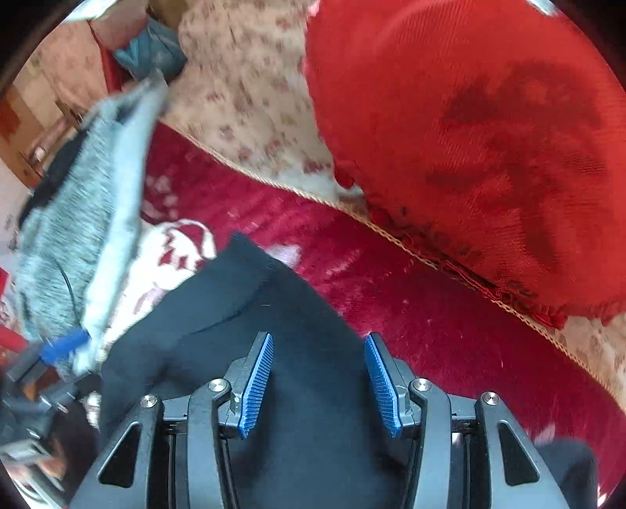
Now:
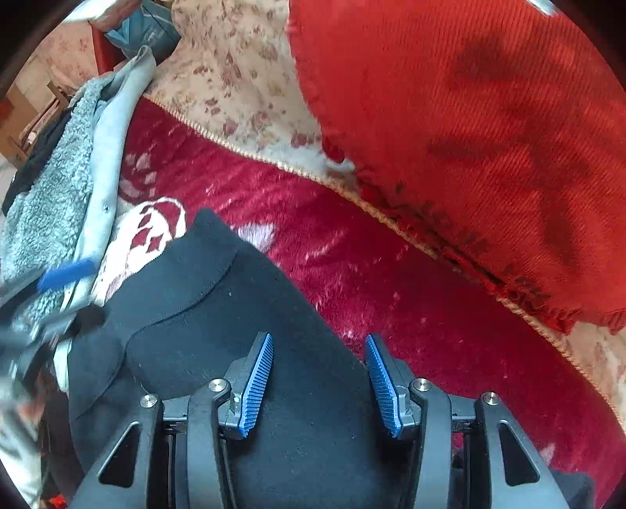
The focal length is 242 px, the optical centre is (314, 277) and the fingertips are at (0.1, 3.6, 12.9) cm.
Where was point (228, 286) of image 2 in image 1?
[265, 300]
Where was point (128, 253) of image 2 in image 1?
[155, 271]
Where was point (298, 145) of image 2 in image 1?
[310, 172]
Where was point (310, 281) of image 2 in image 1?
[334, 293]
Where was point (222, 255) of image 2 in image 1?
[257, 272]
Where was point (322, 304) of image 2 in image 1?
[346, 312]
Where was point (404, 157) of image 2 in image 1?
[407, 185]
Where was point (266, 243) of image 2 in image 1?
[294, 262]
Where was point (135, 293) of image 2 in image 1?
[172, 307]
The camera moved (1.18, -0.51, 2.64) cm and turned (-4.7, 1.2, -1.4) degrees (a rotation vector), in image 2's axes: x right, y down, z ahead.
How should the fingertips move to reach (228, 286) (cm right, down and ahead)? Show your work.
Same point in image 1: (265, 300)
Lens distortion: small
Without the rotation = (265, 300) rotated by (4.7, -1.2, 1.4) degrees = (260, 279)
Parallax in x = 260 - 228 = 32 px
Pixels from centre = 260 - 314 = -54 px
Depth = (focal length × move right - pixels from centre × move ahead) / parallax = (242 × 1.18 - (-54) × 2.64) / 32 = (285.56 - (-142.56)) / 32 = 428.12 / 32 = 13.4 cm
Right of the camera ≈ -5.0 cm
Down from the camera ≈ 0.5 cm
From the fingertips = (right, down, depth) - fingertips = (-5.0, 0.5, 13.4) - (0.1, 3.6, 12.9) = (-5.1, -3.1, 0.5) cm
Would closing now pinch that exact spot? no
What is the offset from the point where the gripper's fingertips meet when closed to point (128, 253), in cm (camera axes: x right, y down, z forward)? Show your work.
Same point in image 1: (155, 271)
Lens distortion: too large to triangulate
Depth by eye ≈ 20.0 cm
Right of the camera ≈ -19.9 cm
Down from the camera ≈ -2.5 cm
From the fingertips = (right, down, depth) - fingertips = (-19.9, -2.5, 20.0) - (0.1, 3.6, 12.9) = (-20.0, -6.1, 7.1) cm
Would closing now pinch that exact spot? no
